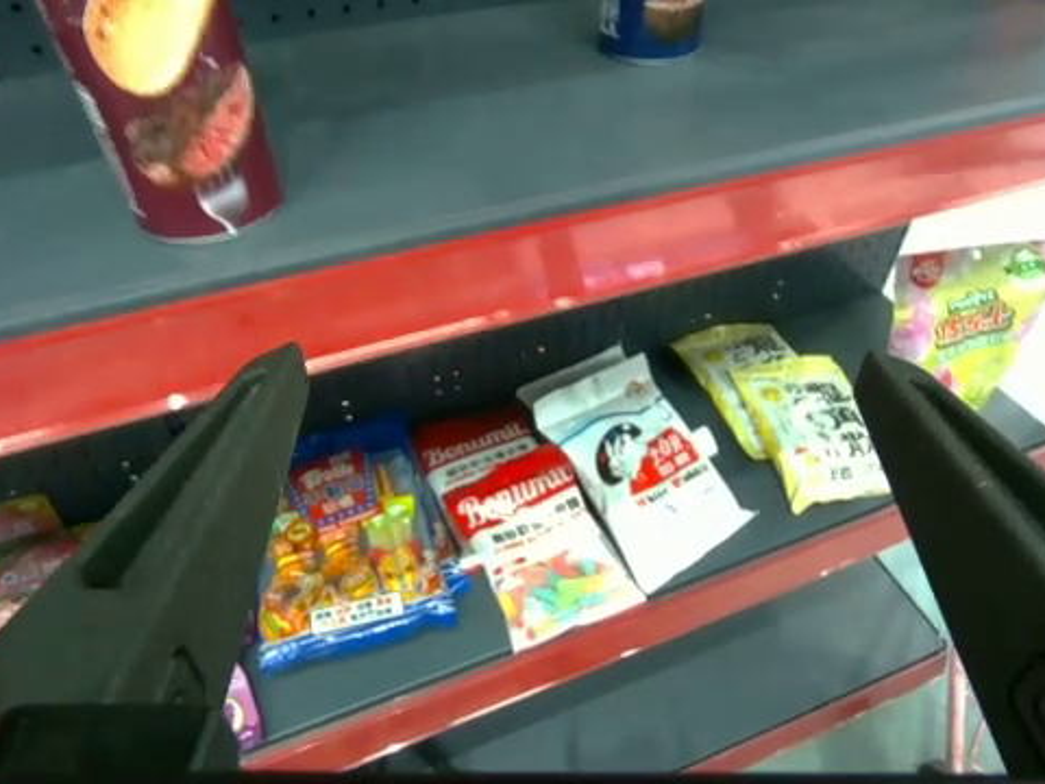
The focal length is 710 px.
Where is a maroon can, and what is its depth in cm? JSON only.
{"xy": [149, 51], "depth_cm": 24.8}
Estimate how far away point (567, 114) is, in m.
0.387
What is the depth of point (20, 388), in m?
0.264
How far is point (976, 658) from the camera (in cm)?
9.7
